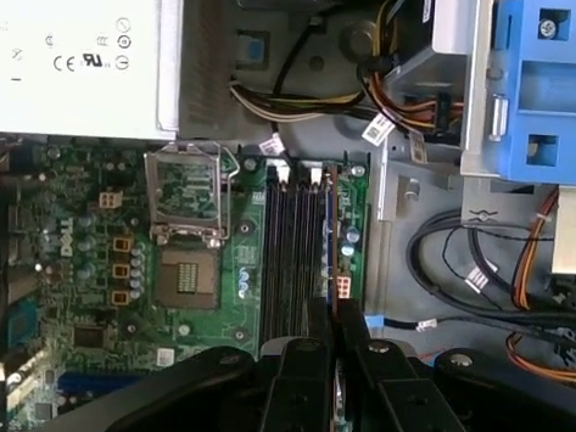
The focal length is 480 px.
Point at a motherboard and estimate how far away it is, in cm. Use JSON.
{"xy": [169, 252], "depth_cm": 32.4}
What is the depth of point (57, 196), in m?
0.32
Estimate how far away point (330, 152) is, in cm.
33.1
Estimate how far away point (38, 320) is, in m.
0.33
